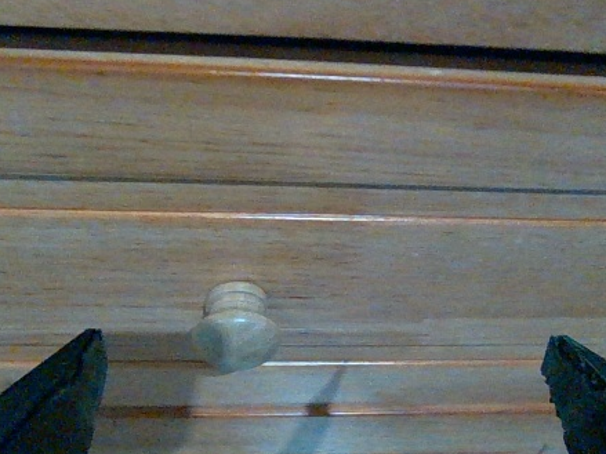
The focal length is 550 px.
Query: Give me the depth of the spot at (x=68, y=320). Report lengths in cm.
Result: 15
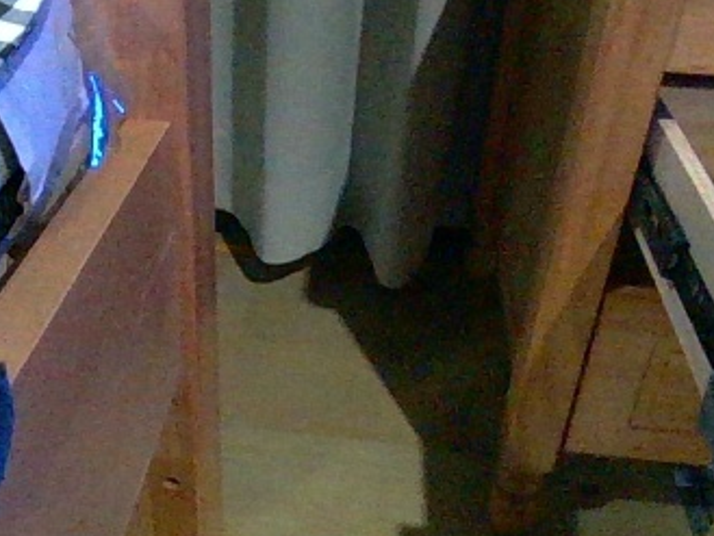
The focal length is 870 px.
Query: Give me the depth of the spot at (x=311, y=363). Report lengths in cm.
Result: 85
